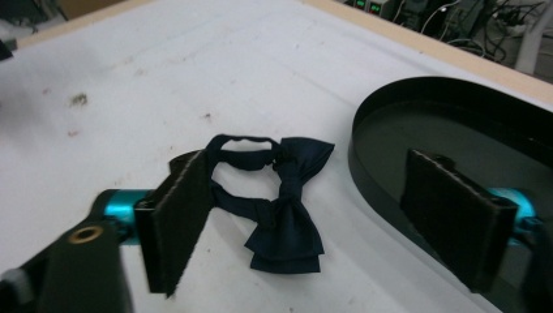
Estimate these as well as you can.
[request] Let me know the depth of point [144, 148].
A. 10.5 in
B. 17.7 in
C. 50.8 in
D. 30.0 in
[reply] A. 10.5 in
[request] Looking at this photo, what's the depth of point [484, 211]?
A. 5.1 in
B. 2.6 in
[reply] B. 2.6 in
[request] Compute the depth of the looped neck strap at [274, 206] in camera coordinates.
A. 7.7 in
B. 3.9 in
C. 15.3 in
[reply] A. 7.7 in
